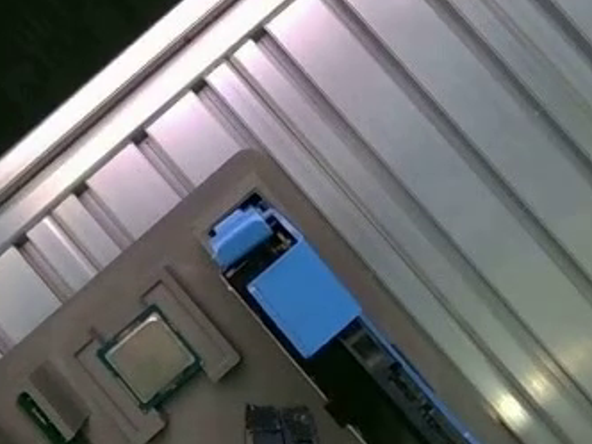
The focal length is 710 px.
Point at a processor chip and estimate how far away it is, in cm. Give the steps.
Position in the image: (148, 353)
Edges: (126, 330), (175, 388)
Size in pixels = √((175 − 126)² + (388 − 330)²) = 76 px
Real size ≈ 3.6 cm
Distance from the camera = focal length × real size / size in pixels = 710 × 3.6 / 76 = 33.6 cm
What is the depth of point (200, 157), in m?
0.355
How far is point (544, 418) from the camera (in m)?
0.348
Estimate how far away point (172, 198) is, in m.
0.353
